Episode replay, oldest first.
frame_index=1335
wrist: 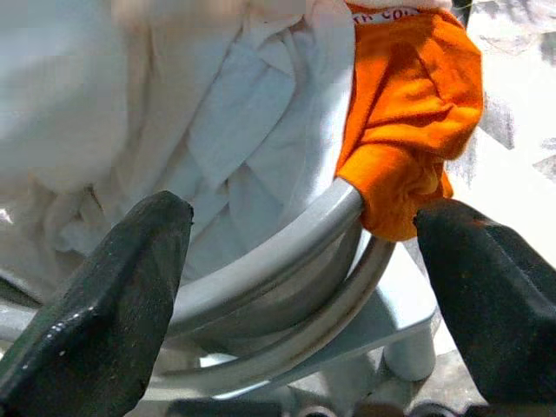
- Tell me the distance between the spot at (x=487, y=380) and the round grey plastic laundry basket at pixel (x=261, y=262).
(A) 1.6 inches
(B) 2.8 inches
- (B) 2.8 inches
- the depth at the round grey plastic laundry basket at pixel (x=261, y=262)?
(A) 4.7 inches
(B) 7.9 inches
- (A) 4.7 inches
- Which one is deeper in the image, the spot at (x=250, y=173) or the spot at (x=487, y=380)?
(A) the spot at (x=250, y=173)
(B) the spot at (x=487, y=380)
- (A) the spot at (x=250, y=173)
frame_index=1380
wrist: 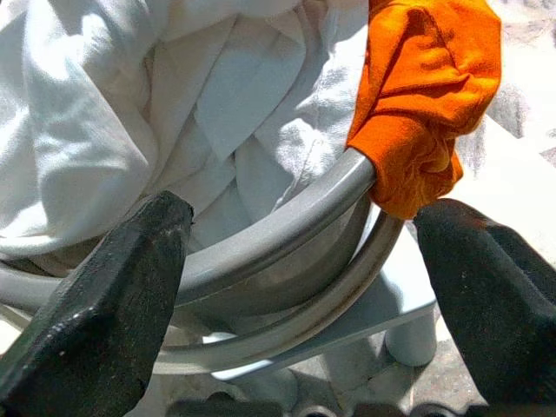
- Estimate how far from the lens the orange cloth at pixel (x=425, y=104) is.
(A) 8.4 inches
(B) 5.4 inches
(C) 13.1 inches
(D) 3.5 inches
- (B) 5.4 inches
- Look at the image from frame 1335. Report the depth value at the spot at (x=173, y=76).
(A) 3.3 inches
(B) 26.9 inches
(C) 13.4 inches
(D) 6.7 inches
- (D) 6.7 inches
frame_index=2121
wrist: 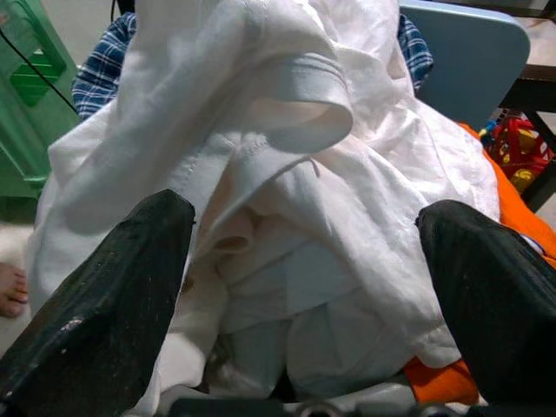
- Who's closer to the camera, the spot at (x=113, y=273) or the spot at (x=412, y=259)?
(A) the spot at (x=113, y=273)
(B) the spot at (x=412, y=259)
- (A) the spot at (x=113, y=273)
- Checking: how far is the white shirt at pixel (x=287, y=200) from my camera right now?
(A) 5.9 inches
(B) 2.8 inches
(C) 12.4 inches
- (A) 5.9 inches
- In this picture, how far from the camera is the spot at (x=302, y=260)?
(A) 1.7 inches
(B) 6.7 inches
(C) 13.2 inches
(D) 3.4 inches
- (B) 6.7 inches
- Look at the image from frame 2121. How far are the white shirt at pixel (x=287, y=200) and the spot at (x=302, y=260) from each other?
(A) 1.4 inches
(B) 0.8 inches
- (A) 1.4 inches
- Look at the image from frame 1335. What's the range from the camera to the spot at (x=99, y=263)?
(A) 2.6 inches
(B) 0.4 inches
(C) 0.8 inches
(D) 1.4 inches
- (A) 2.6 inches
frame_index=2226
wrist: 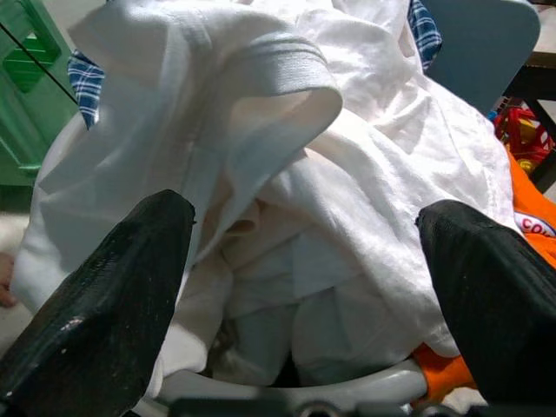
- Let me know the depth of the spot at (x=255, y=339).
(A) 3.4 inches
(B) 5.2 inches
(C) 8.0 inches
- (C) 8.0 inches
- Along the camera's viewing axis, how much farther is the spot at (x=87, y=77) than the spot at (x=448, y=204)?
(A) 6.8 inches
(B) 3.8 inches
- (A) 6.8 inches
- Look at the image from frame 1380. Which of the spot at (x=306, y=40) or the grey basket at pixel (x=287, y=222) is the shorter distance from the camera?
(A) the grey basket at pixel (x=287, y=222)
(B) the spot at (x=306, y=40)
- (A) the grey basket at pixel (x=287, y=222)
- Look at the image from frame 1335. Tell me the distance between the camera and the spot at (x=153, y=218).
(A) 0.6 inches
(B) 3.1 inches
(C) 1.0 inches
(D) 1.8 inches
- (B) 3.1 inches
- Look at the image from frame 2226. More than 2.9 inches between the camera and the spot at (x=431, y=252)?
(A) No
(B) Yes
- (B) Yes
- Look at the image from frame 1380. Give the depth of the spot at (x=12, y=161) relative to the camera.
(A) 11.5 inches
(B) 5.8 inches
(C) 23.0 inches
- (B) 5.8 inches
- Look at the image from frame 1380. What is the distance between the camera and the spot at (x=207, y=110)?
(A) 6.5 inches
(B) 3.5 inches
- (A) 6.5 inches
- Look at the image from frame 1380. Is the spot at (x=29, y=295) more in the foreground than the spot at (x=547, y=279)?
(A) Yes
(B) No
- (B) No
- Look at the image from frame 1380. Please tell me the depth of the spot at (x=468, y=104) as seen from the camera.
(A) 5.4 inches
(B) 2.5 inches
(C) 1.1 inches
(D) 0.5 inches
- (A) 5.4 inches
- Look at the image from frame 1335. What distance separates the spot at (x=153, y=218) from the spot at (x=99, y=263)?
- 0.7 inches.
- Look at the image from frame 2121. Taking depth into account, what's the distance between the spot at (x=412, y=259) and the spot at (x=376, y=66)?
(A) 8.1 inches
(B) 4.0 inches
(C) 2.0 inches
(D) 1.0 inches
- (B) 4.0 inches
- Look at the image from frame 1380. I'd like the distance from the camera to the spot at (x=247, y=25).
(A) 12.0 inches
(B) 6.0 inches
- (B) 6.0 inches
